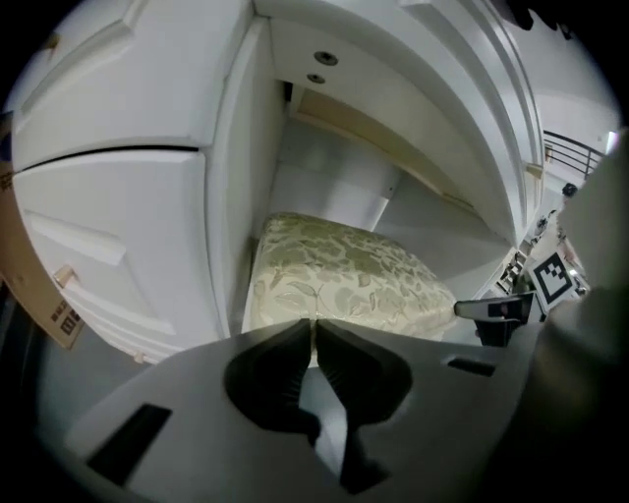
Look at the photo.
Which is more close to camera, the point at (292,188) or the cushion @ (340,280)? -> cushion @ (340,280)
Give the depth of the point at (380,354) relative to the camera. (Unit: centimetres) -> 5.3
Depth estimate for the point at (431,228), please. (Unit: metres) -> 0.482
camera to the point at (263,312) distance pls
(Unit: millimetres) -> 107
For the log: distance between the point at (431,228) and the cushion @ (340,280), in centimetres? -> 56.5
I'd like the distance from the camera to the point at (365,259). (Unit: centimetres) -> 16.5
